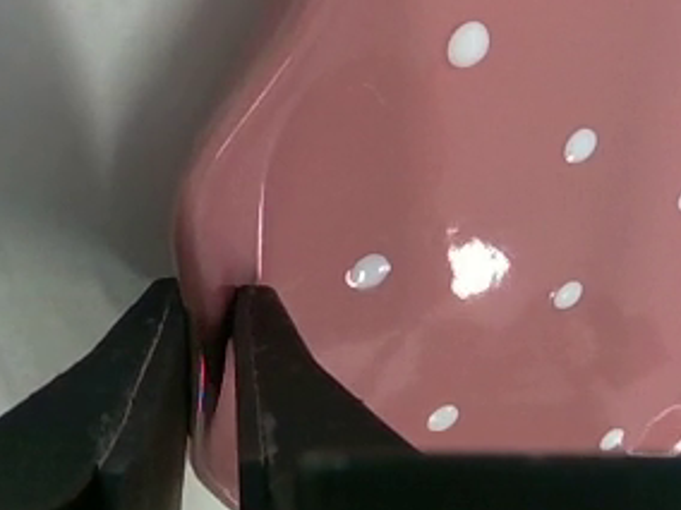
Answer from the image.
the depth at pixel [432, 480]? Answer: 3.5 centimeters
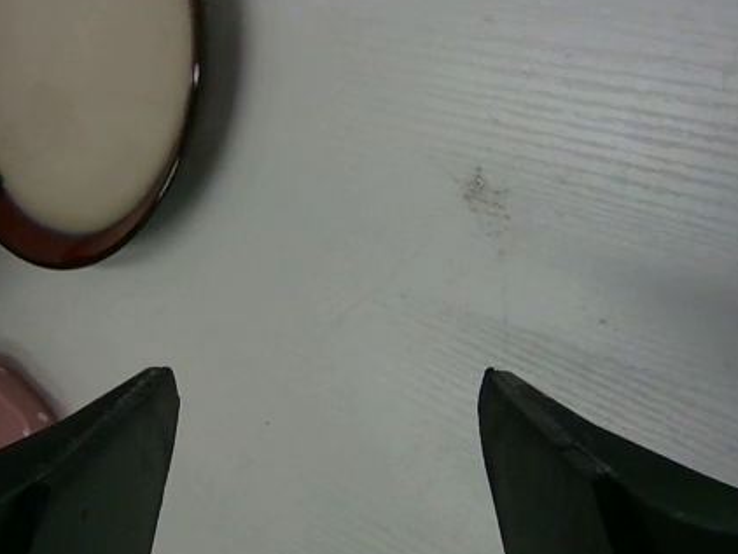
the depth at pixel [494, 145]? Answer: 23.2 centimeters
